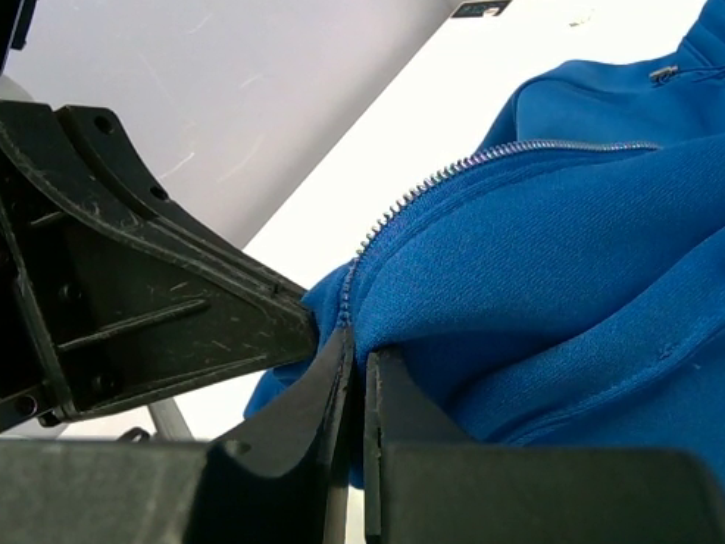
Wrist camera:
In this image, the depth of the jacket at (625, 256) is roughly 140mm.
The picture puts the zipper at (478, 160) at a depth of 154mm.
The spot at (662, 478) appears at a camera distance of 33mm.
The picture puts the spot at (102, 2) at a depth of 693mm.
Comparing the spot at (678, 233) and the spot at (278, 118), the more distant object is the spot at (278, 118).
The distance between the camera and the spot at (68, 146) comes out to 189mm.
The depth of the spot at (427, 53) is 859mm.
The real-world distance between the jacket at (625, 256) and the spot at (68, 146) is approximately 171mm.
